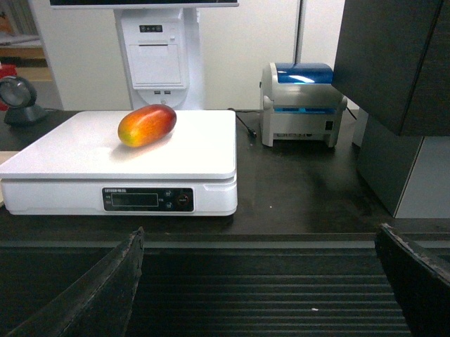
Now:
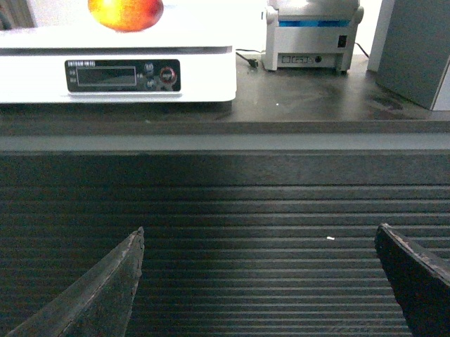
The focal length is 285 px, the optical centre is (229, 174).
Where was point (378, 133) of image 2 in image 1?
[350, 241]
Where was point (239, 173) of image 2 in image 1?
[239, 266]
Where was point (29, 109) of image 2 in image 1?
[71, 215]
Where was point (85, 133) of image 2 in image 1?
[117, 240]
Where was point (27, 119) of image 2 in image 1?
[70, 228]
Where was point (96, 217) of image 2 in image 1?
hidden
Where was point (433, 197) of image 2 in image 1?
hidden
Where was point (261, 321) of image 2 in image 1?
out of view
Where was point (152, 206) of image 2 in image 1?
[168, 288]
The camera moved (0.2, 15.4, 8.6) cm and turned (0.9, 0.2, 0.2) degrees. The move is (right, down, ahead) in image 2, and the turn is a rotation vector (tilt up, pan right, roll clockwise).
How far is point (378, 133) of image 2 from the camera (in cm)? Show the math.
In image 1: (350, 241)
Lens distortion: small
With the camera's turn undone = (350, 241) rotated by (-0.9, -0.2, -0.2) degrees = (350, 245)
Parallax in y = 245 - 133 = 112 px
Pixels from centre = 245 - 174 = 71 px
Depth = (focal length * move down - pixels from centre * move ahead) / parallax = (285 * 15.4 - 71 * 8.6) / 112 = (4389 - 610.6) / 112 = 3778.4 / 112 = 33.7 cm
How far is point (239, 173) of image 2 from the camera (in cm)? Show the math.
In image 1: (239, 266)
Lens distortion: small
With the camera's turn undone = (239, 266) rotated by (-0.9, -0.2, -0.2) degrees = (238, 271)
Parallax in y = 271 - 173 = 98 px
Pixels from centre = 271 - 174 = 97 px
Depth = (focal length * move down - pixels from centre * move ahead) / parallax = (285 * 15.4 - 97 * 8.6) / 98 = (4389 - 834.2) / 98 = 3554.8 / 98 = 36.3 cm
